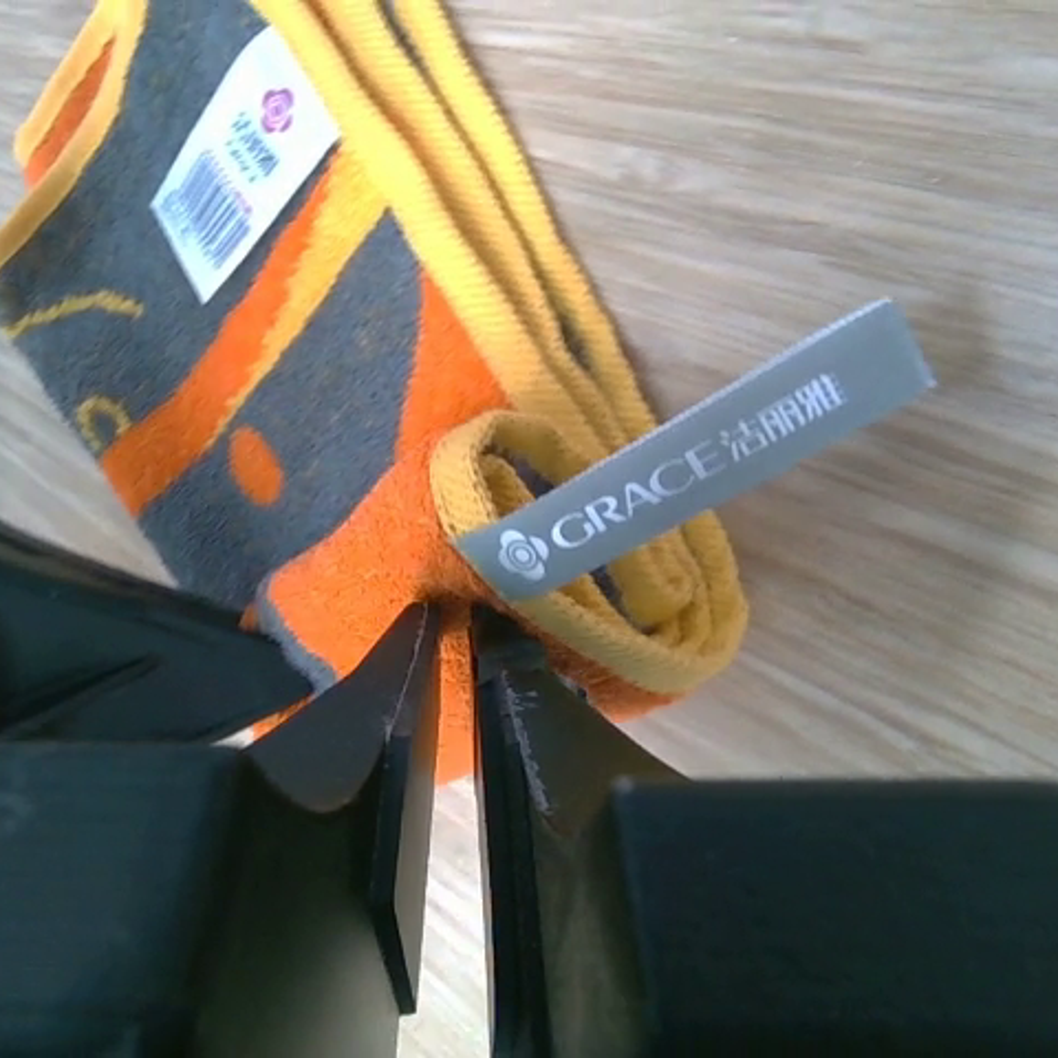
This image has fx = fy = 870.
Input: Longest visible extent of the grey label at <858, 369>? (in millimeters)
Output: 63 mm
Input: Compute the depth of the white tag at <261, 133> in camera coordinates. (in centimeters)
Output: 17.7 cm
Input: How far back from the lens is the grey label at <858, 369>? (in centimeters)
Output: 9.9 cm
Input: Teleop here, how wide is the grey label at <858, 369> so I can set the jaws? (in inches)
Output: 0.5 in
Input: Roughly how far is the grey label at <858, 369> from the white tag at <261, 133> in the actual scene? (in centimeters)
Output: 13.3 cm
